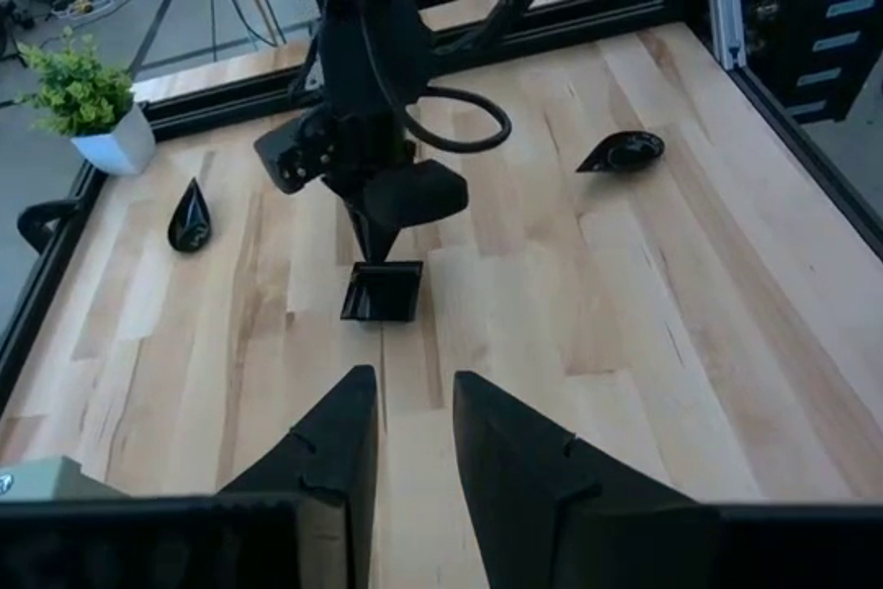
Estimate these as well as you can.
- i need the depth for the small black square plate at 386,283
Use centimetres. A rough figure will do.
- It's roughly 45 centimetres from the lens.
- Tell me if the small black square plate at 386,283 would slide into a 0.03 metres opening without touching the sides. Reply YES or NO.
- NO.
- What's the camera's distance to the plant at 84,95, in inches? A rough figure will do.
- Looks like 23 inches.
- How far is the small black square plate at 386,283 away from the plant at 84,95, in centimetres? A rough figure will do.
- Looks like 41 centimetres.
